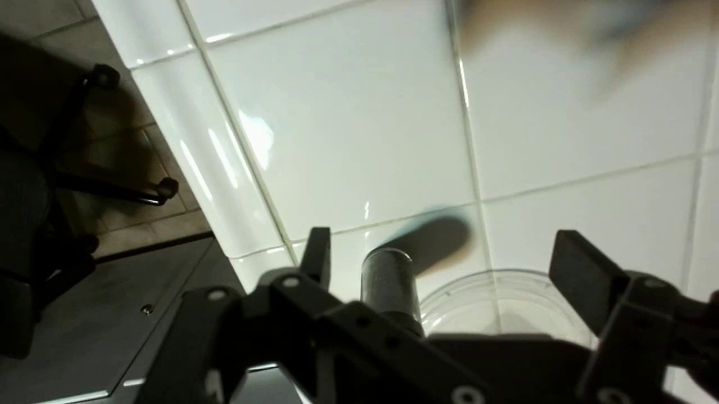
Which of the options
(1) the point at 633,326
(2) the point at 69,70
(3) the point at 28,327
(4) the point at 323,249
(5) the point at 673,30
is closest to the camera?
(1) the point at 633,326

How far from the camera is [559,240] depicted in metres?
0.16

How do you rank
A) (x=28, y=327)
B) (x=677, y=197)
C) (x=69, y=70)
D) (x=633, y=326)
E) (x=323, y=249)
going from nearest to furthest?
(x=633, y=326)
(x=323, y=249)
(x=677, y=197)
(x=28, y=327)
(x=69, y=70)

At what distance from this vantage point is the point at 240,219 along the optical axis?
1.057 ft

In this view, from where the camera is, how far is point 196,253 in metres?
1.34

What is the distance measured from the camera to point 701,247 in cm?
32.5

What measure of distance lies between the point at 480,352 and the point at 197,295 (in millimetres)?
72

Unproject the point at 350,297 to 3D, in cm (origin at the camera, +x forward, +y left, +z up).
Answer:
(35.8, 1.0, -8.1)

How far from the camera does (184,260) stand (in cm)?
131.7

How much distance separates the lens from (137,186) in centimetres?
136.2

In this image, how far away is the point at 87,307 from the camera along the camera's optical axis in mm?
1212

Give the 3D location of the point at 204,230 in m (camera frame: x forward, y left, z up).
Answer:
(1.451, 0.555, -0.096)

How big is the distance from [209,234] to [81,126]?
1.667 ft

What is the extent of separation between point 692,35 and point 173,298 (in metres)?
1.18

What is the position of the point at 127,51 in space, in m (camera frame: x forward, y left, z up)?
(0.261, 0.148, 0.096)

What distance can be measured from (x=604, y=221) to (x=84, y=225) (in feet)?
5.38

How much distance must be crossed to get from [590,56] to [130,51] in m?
0.29

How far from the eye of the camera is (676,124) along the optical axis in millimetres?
280

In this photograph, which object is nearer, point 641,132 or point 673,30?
point 673,30

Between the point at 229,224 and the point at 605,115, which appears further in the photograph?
the point at 229,224

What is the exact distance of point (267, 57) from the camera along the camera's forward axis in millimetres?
265

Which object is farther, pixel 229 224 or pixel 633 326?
pixel 229 224

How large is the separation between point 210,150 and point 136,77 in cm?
6.4
